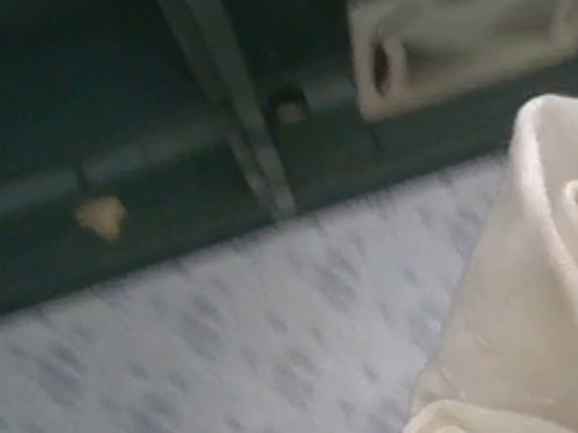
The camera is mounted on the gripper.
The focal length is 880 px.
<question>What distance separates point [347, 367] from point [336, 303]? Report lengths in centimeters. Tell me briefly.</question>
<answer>roughly 5.3 cm</answer>
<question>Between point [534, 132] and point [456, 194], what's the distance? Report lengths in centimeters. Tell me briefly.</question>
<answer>Roughly 63.5 cm in a straight line.</answer>
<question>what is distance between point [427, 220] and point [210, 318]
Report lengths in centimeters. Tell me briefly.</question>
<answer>About 19.3 cm, straight-line.</answer>
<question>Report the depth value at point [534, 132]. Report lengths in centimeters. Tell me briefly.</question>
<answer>Approximately 9.0 cm.</answer>
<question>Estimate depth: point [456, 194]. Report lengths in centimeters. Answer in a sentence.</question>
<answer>I'd estimate 71.6 cm.</answer>
